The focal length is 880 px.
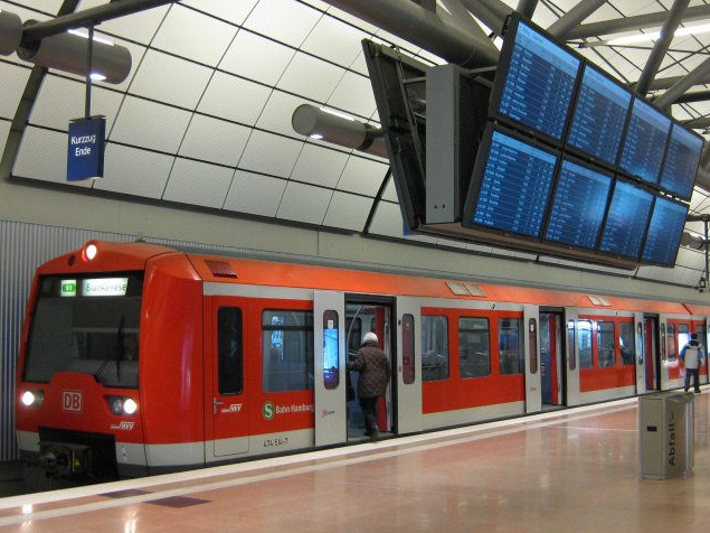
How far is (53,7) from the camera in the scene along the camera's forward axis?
1346cm

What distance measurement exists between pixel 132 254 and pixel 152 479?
2.54 meters

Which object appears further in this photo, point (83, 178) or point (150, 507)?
point (83, 178)

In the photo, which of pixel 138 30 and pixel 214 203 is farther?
pixel 214 203

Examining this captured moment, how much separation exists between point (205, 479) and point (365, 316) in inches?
199

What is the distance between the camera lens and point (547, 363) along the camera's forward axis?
1996 centimetres

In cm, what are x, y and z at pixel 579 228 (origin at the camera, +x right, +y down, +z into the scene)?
(237, -39, 929)

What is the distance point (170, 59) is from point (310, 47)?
2924 millimetres

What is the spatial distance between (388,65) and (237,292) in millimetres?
3939

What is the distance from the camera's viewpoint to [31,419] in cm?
1053

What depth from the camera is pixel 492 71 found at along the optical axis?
292 inches

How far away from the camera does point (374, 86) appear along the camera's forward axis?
754cm

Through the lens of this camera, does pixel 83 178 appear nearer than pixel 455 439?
Yes

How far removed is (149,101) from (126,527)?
963cm

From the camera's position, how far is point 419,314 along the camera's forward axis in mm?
14112

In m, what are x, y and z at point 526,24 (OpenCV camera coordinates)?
(1.42, -2.01, 7.34)

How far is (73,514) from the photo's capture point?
7736mm

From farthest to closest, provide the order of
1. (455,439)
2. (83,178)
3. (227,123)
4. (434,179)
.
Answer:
(227,123)
(455,439)
(83,178)
(434,179)

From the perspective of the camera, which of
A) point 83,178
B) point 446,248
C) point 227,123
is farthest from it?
point 446,248

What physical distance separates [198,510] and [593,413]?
1127cm

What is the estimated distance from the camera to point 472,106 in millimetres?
7382

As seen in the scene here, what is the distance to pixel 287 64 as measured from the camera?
16842 millimetres

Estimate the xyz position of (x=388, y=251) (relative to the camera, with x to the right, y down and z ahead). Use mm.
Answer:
(843, -379, 22176)
